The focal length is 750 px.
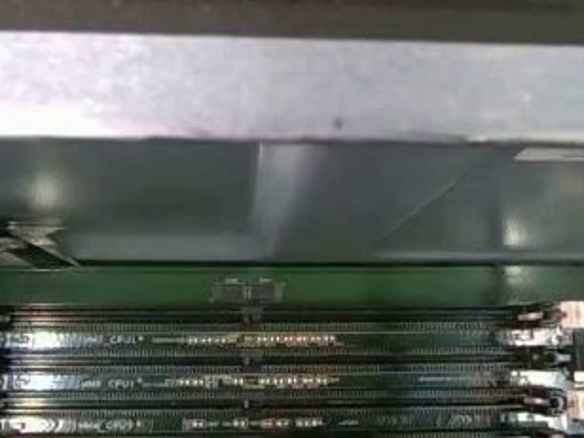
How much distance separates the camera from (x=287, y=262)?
19.4 centimetres

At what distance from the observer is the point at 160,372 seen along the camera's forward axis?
0.621ft

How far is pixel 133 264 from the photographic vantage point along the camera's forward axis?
0.194 metres

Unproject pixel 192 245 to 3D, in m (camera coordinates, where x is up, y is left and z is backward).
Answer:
(-0.006, 0.023, -0.176)

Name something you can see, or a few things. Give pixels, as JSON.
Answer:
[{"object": "case wall", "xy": [255, 171]}]

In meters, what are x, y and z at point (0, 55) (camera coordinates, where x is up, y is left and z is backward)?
(0.010, 0.018, -0.046)

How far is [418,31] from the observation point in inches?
1.88

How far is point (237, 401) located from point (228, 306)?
0.024 metres

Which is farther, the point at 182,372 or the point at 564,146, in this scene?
the point at 182,372

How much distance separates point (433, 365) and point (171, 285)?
7.0 centimetres

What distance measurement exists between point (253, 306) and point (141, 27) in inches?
5.93

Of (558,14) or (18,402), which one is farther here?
(18,402)

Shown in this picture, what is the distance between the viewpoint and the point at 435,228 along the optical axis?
0.151 m

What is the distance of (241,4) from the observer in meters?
0.047

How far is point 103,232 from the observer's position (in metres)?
0.163

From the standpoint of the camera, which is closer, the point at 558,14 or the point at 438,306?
the point at 558,14

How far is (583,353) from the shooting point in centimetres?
18.1

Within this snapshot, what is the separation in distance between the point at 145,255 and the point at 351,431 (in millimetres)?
68
